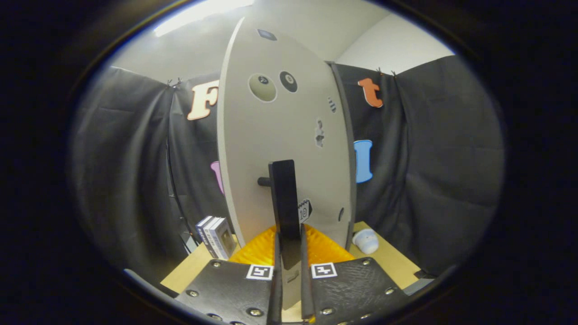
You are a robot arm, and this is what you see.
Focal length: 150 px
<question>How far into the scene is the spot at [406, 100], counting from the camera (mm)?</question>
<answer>approx. 328 mm</answer>
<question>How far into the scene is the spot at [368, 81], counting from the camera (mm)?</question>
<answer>approx. 330 mm</answer>
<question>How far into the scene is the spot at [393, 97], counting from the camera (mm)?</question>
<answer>approx. 342 mm</answer>
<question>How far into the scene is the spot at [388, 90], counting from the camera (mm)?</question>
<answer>approx. 339 mm</answer>
